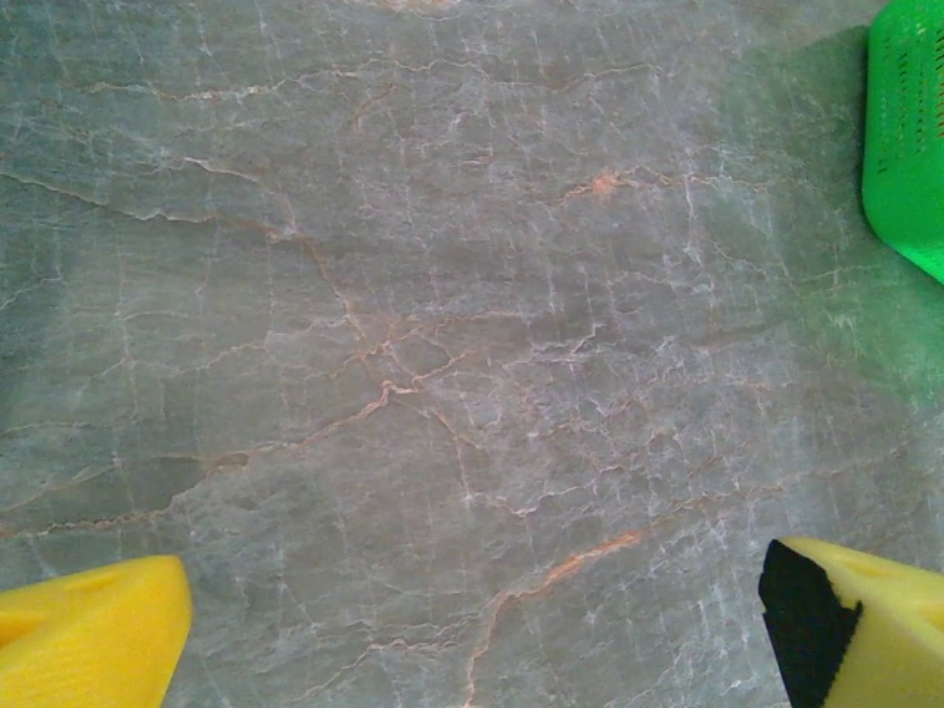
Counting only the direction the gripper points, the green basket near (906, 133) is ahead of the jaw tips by 331 mm.
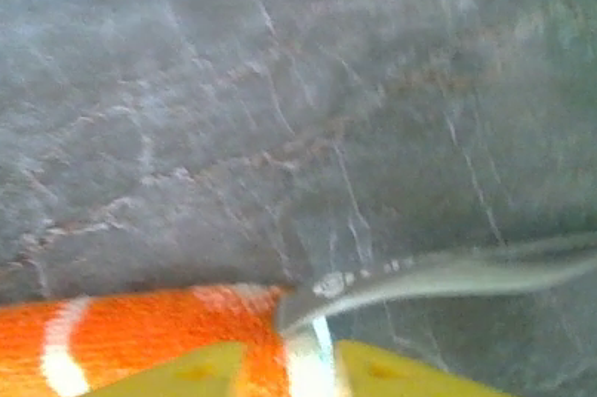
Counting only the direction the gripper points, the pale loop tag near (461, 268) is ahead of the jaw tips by 20 mm.
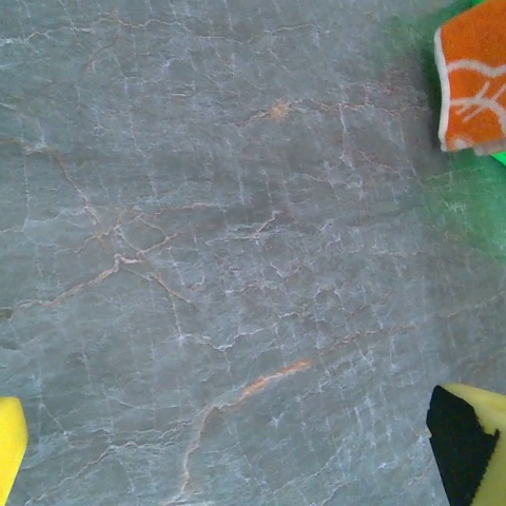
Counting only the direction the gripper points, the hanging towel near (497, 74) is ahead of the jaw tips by 298 mm.
